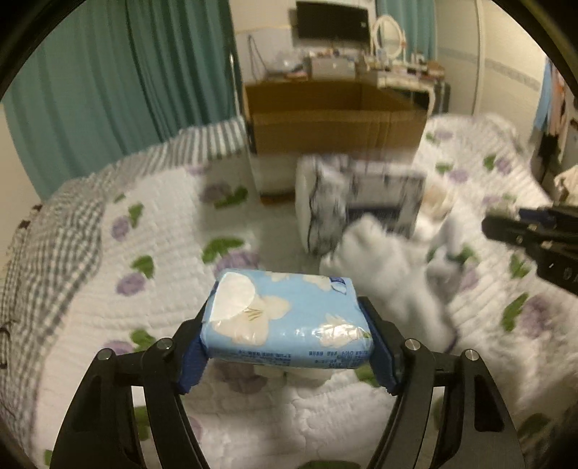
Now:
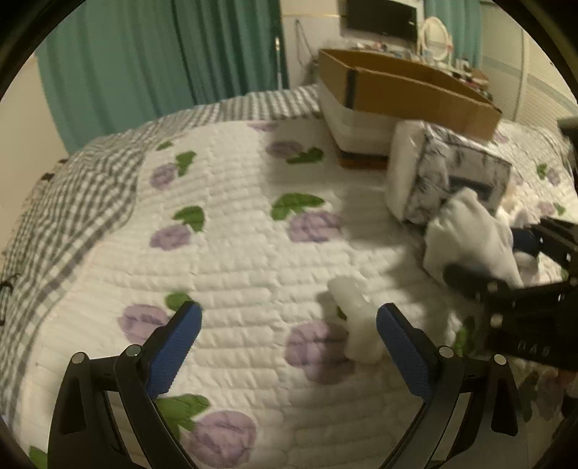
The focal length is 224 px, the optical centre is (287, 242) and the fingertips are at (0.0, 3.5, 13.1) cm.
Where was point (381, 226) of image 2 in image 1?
[295, 258]
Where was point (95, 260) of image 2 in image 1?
[76, 308]
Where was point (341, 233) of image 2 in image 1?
[257, 269]
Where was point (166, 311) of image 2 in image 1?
[132, 345]
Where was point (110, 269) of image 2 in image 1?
[88, 315]
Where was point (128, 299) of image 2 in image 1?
[105, 337]
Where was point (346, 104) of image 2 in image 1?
[253, 150]
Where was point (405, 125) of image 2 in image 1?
[302, 165]
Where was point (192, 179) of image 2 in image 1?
[142, 231]
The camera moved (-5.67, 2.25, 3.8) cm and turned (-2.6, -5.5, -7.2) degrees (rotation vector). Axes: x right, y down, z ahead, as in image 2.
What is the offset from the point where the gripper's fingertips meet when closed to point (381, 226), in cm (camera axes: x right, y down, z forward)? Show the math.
In image 1: (295, 258)
Lens distortion: too large to triangulate
Depth by eye ≈ 18.5 cm
Right of the camera ≈ 8.3 cm
Down from the camera ≈ -1.5 cm
Offset = (right, down, depth) - fingertips = (8.3, -1.5, 18.5) - (0.0, 3.5, 13.1) = (8.3, -5.0, 5.4) cm
Between the fingers? no
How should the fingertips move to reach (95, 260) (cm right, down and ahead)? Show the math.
In image 1: (76, 308)
Lens distortion: too large to triangulate
Depth by eye ≈ 15.0 cm
Right of the camera ≈ -17.7 cm
Down from the camera ≈ 1.6 cm
Offset = (right, down, depth) - fingertips = (-17.7, 1.6, 15.0) - (0.0, 3.5, 13.1) = (-17.7, -1.9, 1.9) cm
Between the fingers? no
